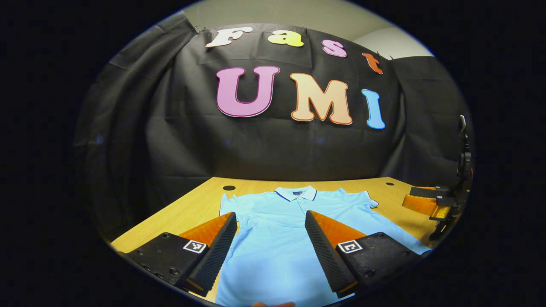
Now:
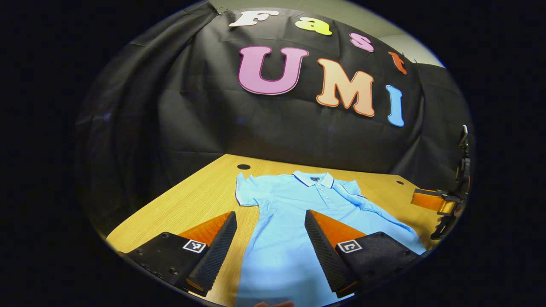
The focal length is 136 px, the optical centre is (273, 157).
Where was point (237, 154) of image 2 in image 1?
[223, 176]
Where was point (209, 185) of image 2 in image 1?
[196, 206]
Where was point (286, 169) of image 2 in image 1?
[269, 187]
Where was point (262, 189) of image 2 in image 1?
[244, 206]
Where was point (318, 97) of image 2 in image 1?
[293, 113]
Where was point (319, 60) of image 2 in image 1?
[291, 75]
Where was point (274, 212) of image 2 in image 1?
[253, 226]
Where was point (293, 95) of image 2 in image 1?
[269, 114]
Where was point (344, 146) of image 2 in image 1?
[324, 157]
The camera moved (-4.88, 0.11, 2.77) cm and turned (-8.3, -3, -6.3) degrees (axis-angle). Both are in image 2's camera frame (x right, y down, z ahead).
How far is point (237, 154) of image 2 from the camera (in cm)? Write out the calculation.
Match in image 1: (223, 176)
Lens distortion: small
Corrected for the turn = (223, 176) rotated by (8.3, 3, 6.3) degrees = (231, 151)
Parallax in x = 231 − 237 = -6 px, too small to triangulate
Estimated depth ≈ 63.3 cm
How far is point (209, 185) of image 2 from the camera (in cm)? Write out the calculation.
Match in image 1: (196, 206)
Lens distortion: too large to triangulate
Estimated depth ≈ 34.0 cm
